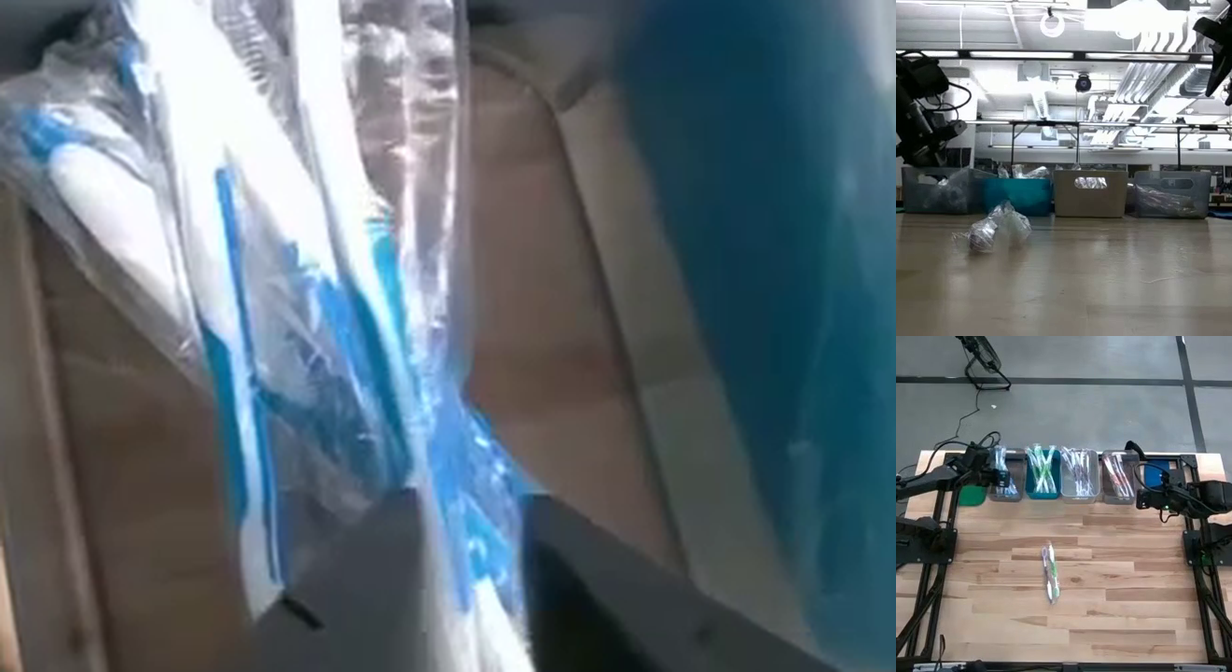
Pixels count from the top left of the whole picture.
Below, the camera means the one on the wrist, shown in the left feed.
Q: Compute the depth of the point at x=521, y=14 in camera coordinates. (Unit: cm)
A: Around 20.8 cm.
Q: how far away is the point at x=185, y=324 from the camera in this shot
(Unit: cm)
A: About 13.4 cm from the camera.
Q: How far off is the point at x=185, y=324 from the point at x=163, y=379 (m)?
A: ~0.035 m
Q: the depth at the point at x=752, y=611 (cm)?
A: The camera is 19.2 cm from the point at x=752, y=611.
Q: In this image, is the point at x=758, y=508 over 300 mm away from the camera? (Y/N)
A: N
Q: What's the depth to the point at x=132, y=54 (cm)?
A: Maybe 13.5 cm.
